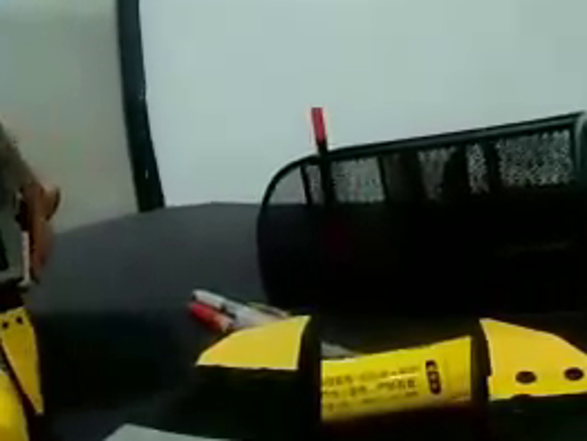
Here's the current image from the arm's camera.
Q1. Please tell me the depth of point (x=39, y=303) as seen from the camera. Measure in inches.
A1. Around 16.6 inches.

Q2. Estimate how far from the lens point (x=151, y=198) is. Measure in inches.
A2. Around 42.8 inches.

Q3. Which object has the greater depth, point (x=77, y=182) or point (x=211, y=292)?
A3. Point (x=77, y=182).

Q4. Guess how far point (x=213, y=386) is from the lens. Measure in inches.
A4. Around 3.4 inches.

